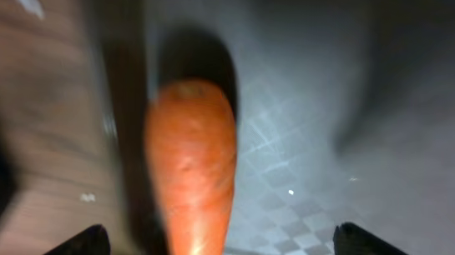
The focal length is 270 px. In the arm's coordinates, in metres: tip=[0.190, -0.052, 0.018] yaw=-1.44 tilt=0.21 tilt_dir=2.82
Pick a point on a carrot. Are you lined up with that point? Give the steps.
Carrot: pixel (189, 134)
Where the gripper would land: (221, 225)
Error right in the image: about -0.010 m
Error up in the image: about 0.040 m
Image right, in the arm's axes = (cos(yaw), sin(yaw)) = (cos(-1.44), sin(-1.44)) = (0.130, -0.991)
Image up, in the arm's axes = (-sin(yaw), cos(yaw)) = (0.991, 0.130)
Move = error right * image right + error up * image up = -0.010 * (0.130, -0.991) + 0.040 * (0.991, 0.130) = (0.038, 0.015) m
New position = tip + move = (0.190, -0.052) + (0.038, 0.015) = (0.228, -0.037) m
Distance to move = sqrt(0.038^2 + 0.015^2) = 0.041 m
Lined up (within 0.02 m)? 0.041 >= 0.02, so no
